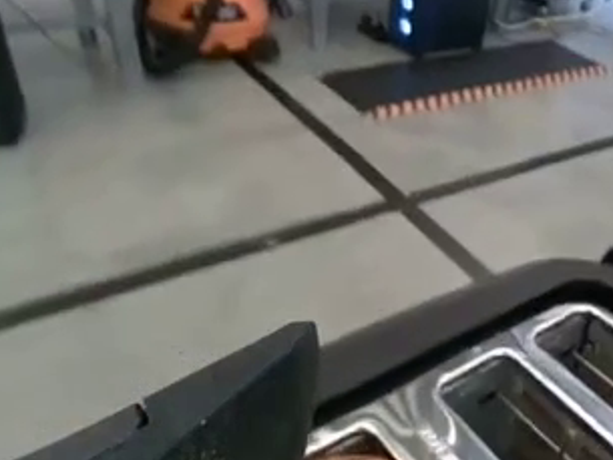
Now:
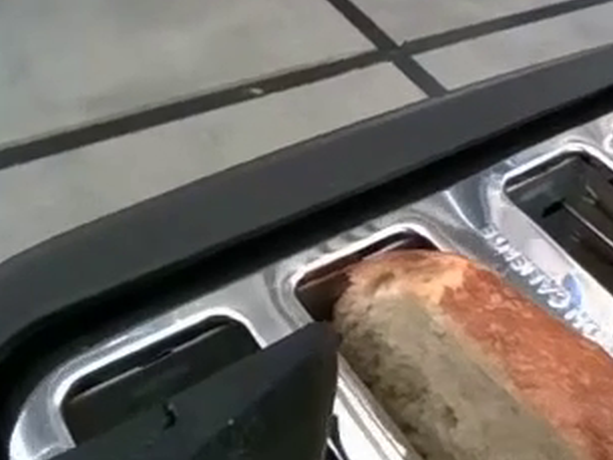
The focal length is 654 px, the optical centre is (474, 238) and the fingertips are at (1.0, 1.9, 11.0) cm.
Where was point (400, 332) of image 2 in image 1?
out of view
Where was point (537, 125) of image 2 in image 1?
[470, 335]
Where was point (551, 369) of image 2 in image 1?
out of view
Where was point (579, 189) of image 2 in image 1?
[510, 382]
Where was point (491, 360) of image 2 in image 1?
out of view
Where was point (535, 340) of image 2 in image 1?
out of view
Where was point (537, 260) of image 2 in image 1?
[459, 451]
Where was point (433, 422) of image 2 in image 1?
out of view
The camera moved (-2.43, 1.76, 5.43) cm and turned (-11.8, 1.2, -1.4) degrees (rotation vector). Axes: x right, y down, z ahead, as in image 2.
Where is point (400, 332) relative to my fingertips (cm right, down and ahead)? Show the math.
Same point in image 1: out of view, so can't triangulate
Estimated depth ~ 11.6 cm
Right of the camera = (x - centre x) * depth / focal length = (400 - 474) * 11.6 / 654 = -1.3 cm
Down from the camera = (y - centre y) * depth / focal length = (332 - 238) * 11.6 / 654 = 1.7 cm
Offset = (right, down, depth) - fingertips = (-1.3, 1.7, 11.6) - (1.0, 1.9, 11.0) = (-2.3, -0.2, 0.6) cm
Between the fingers? maybe
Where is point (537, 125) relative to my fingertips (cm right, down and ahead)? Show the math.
Same point in image 1: (470, 335)
Lens distortion: small
Without the rotation = (470, 335) rotated by (11.8, -1.2, 1.4) degrees = (456, 199)
Disparity in x = 456 - 537 = -81 px
Pixels from centre = 456 - 474 = -18 px
Depth = (focal length * move right - pixels from centre * move ahead) / disparity = (654 * (-2.43) - (-18) * 5.43) / (-81) = (-1589.22 - (-97.74)) / (-81) = -1491.48 / (-81) = 18.4 cm
Right of the camera = (x - centre x) * depth / focal length = (537 - 474) * 18.4 / 654 = 1.8 cm
Down from the camera = (y - centre y) * depth / focal length = (125 - 238) * 18.4 / 654 = -3.2 cm
Offset = (right, down, depth) - fingertips = (1.8, -3.2, 18.4) - (1.0, 1.9, 11.0) = (0.8, -5.1, 7.4) cm
Between the fingers? no
